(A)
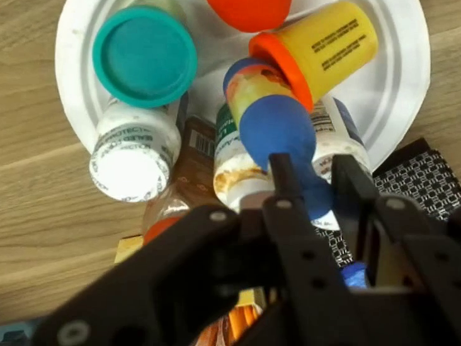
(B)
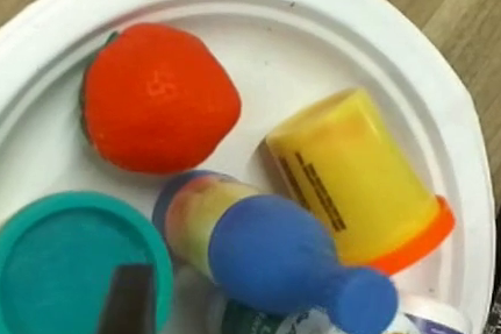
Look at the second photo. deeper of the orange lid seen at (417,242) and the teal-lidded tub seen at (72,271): the orange lid
